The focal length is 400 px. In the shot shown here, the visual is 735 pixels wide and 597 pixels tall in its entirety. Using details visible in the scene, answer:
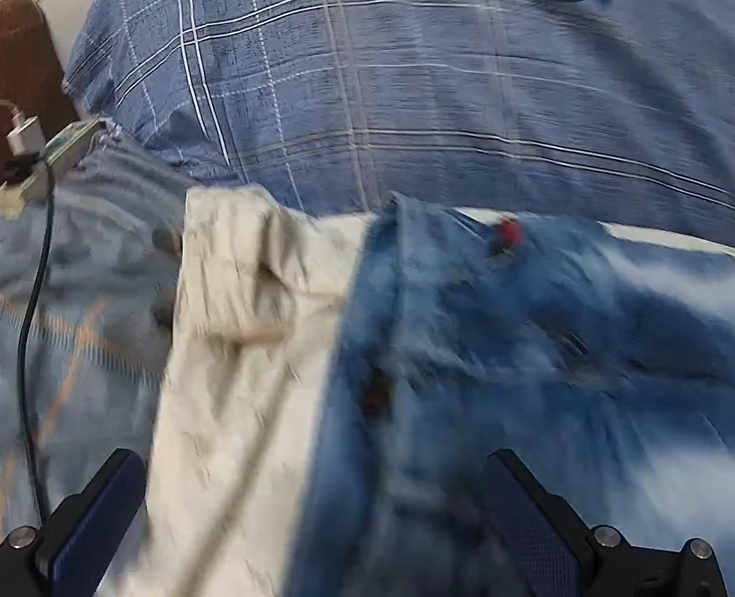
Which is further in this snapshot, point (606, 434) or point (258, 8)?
point (258, 8)

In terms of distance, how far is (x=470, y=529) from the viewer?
16.4 centimetres

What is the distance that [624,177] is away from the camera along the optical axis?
1.106ft

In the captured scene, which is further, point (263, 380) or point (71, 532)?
point (263, 380)

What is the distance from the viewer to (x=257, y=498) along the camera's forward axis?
0.739ft

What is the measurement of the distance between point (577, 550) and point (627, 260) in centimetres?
31.8

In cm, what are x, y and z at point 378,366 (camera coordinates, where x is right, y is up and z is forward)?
(0.7, -4.3, 25.2)

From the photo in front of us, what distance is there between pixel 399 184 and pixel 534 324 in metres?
0.20

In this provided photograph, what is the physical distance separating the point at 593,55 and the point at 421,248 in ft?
0.91

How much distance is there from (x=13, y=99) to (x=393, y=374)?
0.81m

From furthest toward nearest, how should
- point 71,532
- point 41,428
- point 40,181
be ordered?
1. point 40,181
2. point 41,428
3. point 71,532

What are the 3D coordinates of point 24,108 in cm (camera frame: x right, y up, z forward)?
(-62.6, 39.6, 47.5)

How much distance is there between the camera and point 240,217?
0.963 feet

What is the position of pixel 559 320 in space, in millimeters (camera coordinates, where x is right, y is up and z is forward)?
(132, -12, 248)

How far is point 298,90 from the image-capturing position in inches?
13.72

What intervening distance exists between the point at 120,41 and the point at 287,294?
1.219 ft

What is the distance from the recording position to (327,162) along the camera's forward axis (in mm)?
378

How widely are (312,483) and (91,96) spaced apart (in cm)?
57.4

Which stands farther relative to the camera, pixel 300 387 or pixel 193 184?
pixel 193 184

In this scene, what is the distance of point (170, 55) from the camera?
1.079 feet

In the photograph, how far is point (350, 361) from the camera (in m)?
0.25

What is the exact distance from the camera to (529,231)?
1.105ft

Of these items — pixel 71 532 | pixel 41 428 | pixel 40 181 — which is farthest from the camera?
pixel 40 181
